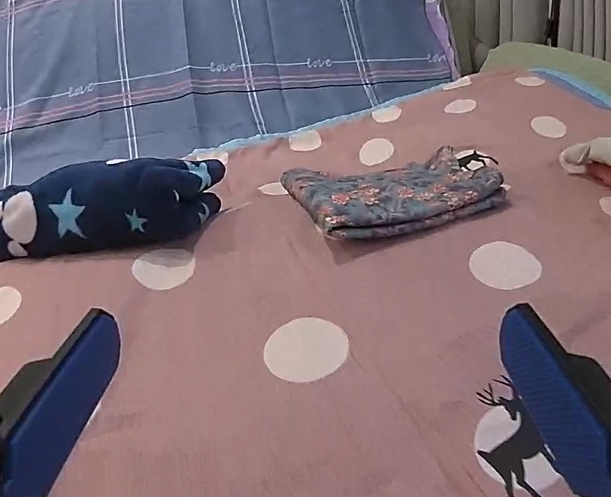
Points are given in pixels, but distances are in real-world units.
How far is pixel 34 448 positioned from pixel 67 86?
1.09 meters

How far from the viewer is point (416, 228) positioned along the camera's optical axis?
18.88 inches

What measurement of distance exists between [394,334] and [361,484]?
0.14 metres

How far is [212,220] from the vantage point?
1.788 ft

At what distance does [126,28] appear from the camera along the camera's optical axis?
0.98 meters

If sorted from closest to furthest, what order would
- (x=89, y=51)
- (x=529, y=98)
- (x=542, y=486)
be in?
(x=542, y=486) → (x=529, y=98) → (x=89, y=51)

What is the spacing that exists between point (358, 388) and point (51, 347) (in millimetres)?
258

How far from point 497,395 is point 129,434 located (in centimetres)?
25.1

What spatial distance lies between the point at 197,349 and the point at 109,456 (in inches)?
4.72

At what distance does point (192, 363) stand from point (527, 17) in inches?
57.25

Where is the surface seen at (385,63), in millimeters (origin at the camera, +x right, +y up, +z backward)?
(223, 505, -1189)

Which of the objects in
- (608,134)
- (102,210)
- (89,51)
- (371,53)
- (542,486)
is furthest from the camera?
(371,53)

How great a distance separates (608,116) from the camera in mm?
747

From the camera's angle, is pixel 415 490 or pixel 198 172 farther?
pixel 198 172

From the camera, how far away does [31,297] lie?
41.2cm

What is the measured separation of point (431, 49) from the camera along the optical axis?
4.056 ft

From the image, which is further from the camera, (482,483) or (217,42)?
(217,42)

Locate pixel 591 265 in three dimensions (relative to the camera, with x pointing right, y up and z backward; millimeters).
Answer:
(274, -25, -387)

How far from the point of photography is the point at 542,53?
1.08 m

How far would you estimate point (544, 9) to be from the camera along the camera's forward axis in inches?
46.26

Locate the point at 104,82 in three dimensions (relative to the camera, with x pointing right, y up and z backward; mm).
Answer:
(-475, 375, -962)

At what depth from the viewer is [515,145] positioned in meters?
0.72

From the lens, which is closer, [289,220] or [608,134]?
[289,220]
